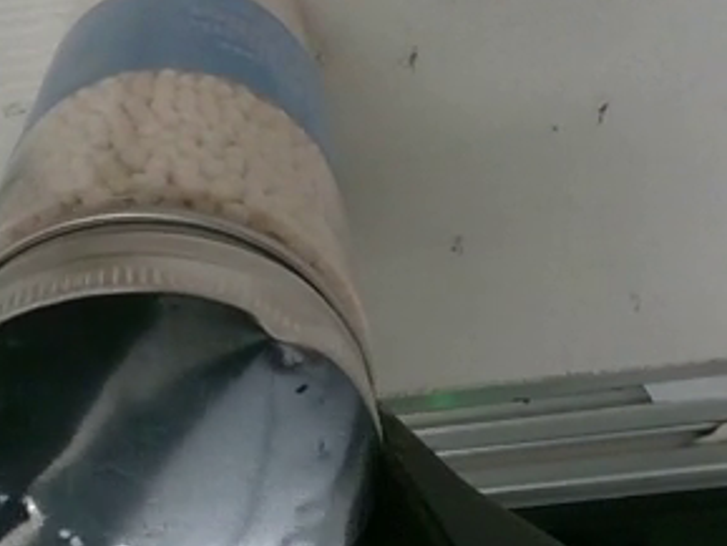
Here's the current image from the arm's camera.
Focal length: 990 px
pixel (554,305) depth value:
29 cm.
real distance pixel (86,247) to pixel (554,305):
20 cm.
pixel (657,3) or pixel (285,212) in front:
Pixel (285,212).
